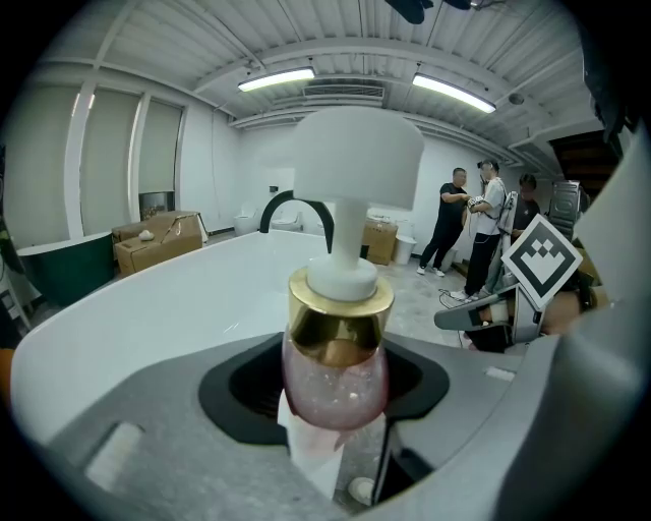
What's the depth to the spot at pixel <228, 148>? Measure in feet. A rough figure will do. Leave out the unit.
9
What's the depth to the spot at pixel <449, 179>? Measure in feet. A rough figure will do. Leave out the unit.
8
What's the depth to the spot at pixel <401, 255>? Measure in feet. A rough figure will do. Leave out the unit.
8
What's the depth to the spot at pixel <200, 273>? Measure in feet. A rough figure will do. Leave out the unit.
2
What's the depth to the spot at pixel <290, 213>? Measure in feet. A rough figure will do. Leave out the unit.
10
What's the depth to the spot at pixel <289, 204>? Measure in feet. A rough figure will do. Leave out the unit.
11
